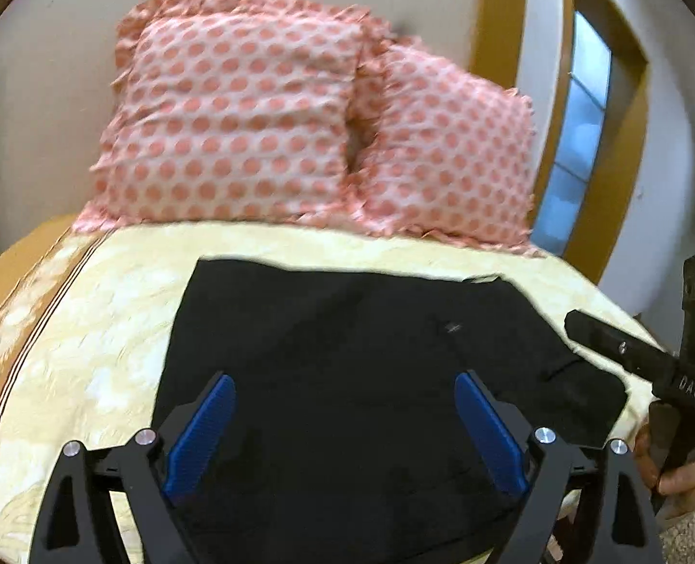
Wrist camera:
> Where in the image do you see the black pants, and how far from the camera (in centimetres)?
328,366, 18.6 centimeters
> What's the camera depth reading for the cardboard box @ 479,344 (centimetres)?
I don't see the cardboard box anywhere in the frame.
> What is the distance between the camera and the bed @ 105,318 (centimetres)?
From the lens, the bed @ 105,318 is about 19.2 centimeters away.
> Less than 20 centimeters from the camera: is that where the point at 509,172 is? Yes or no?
No
